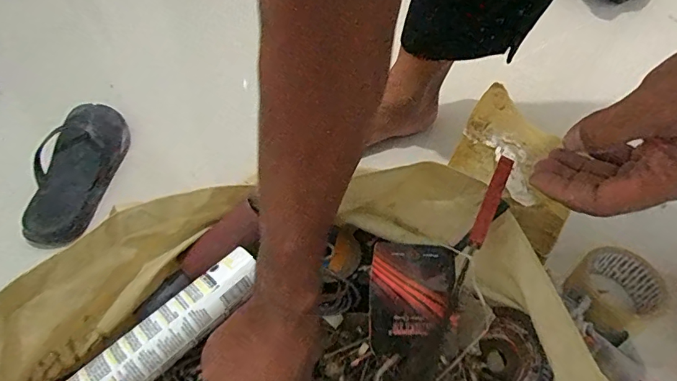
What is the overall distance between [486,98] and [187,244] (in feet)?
1.241

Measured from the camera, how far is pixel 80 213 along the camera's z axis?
0.567 m

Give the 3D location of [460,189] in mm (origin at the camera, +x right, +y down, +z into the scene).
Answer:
(126, -1, 465)

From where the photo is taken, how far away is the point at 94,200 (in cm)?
59.4

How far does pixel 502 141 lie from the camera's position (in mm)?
503

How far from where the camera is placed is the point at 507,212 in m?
0.440

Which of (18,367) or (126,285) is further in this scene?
(126,285)

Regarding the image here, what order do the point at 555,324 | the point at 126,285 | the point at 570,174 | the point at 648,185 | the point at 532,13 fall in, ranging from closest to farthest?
the point at 648,185 < the point at 570,174 < the point at 555,324 < the point at 126,285 < the point at 532,13

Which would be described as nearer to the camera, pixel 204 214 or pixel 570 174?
pixel 570 174

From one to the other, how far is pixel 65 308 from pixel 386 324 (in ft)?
0.917

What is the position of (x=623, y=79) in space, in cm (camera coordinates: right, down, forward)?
(91.7, -35.6, 143.6)

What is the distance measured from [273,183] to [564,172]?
221mm

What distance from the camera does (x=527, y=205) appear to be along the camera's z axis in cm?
48.1

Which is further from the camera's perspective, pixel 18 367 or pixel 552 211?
pixel 552 211

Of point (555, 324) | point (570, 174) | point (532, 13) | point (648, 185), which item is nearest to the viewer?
point (648, 185)

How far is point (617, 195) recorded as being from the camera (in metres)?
0.286

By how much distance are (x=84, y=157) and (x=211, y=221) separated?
0.270 m

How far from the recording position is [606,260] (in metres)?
0.542

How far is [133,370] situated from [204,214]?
155 millimetres

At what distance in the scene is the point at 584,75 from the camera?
4.723 feet

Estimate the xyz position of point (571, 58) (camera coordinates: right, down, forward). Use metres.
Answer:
(0.747, -0.424, 1.430)

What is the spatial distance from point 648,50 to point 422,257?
4.636ft

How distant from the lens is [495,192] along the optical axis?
1.421 ft
